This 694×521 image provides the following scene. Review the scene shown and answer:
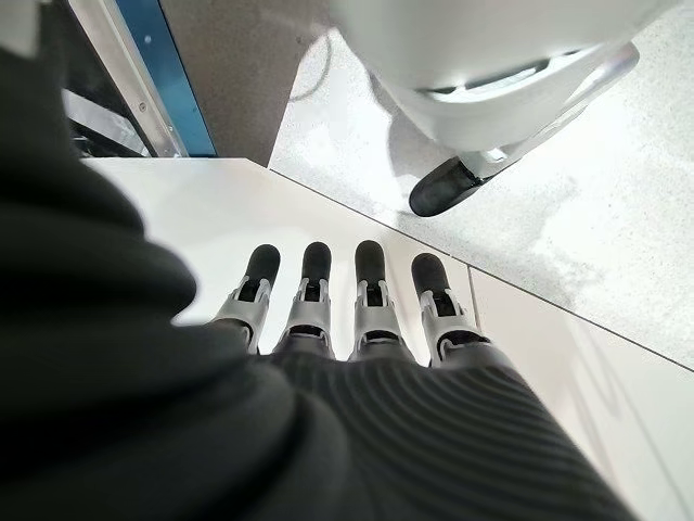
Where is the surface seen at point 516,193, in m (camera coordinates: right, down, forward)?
(0.297, -0.104, 0.480)

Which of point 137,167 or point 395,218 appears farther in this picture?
point 395,218

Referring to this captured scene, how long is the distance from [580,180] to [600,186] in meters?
0.026

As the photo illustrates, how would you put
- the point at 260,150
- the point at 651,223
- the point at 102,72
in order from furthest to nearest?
the point at 260,150, the point at 651,223, the point at 102,72

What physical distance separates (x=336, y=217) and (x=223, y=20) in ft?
1.366

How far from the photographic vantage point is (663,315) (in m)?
0.451

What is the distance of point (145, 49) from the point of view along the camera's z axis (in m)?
0.315

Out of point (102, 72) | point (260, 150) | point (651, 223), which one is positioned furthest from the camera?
point (260, 150)

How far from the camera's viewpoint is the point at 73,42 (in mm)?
296

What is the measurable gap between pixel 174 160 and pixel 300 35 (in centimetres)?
30.3

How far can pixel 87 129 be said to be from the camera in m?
0.437

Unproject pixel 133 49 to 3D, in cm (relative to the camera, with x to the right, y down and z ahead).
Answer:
(-17.7, -20.5, 30.7)

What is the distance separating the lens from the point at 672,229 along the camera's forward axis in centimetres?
42.3

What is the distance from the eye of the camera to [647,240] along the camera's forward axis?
438 millimetres

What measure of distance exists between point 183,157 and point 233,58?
267mm

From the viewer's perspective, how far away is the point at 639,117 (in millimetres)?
403

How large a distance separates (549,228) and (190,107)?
0.525 meters

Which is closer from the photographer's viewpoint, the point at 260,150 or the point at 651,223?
the point at 651,223

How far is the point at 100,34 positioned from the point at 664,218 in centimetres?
69.3

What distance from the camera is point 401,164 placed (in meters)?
0.529

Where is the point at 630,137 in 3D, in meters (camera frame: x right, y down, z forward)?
(0.411, -0.165, 0.413)

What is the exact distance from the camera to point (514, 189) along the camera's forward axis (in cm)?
47.9
